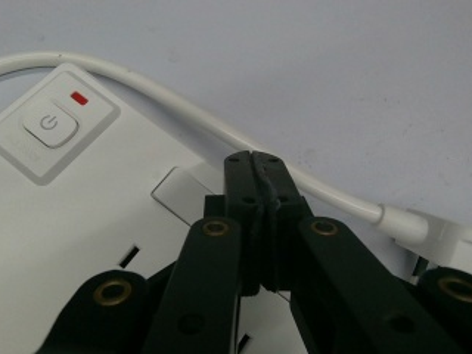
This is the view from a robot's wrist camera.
Hit the red indicator sideways toward the farthest side edge of the frame. Which way is that, right or left? -> right
If you spun the picture half a turn, which of the white power strip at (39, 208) or the red indicator would sit higher in the frame? -> the white power strip
If you scatter-plot the objects' pixel coordinates on matplotlib's default y-up axes without inverting them, which of the power button at (49, 123) or the white power strip is plotted lower? -> the power button
If I add a logo on one half, which half makes it overlap the red indicator, left or right? -> left
